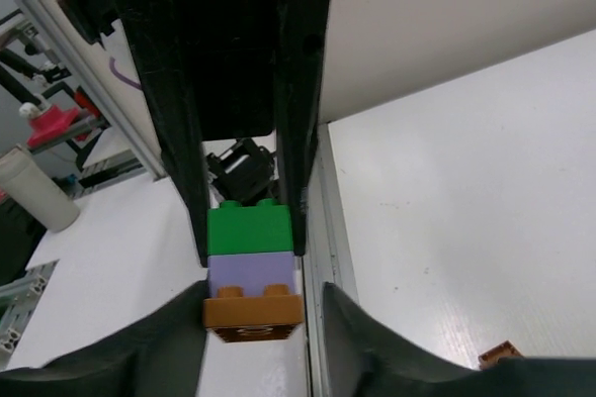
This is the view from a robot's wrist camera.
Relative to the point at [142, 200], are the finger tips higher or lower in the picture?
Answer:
lower
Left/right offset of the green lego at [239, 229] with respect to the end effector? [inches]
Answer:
0.4 in to the left
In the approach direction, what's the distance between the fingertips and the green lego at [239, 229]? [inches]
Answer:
approximately 0.8 in
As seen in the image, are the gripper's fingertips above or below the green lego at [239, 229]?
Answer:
below
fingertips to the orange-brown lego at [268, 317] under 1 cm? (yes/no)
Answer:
no
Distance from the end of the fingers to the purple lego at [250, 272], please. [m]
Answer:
approximately 0.009 m
